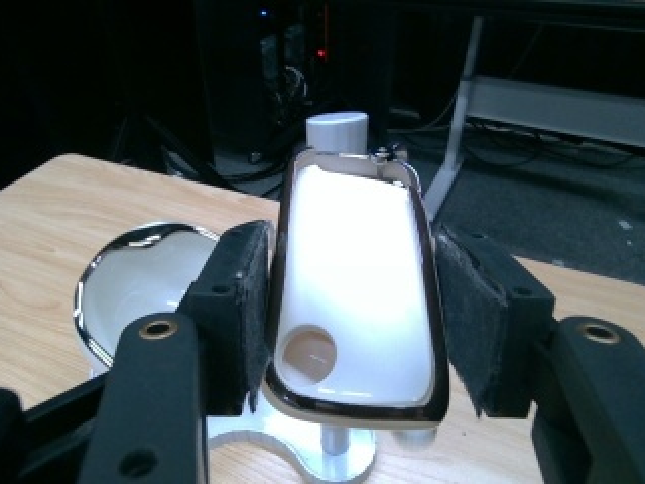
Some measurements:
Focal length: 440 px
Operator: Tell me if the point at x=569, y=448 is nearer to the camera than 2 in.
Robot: nope
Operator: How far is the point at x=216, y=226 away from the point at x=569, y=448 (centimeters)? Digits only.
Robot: 48.5
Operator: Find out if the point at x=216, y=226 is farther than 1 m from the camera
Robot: nope
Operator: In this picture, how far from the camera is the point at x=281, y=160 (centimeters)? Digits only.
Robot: 184.2
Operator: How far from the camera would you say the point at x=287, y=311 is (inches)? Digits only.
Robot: 3.3
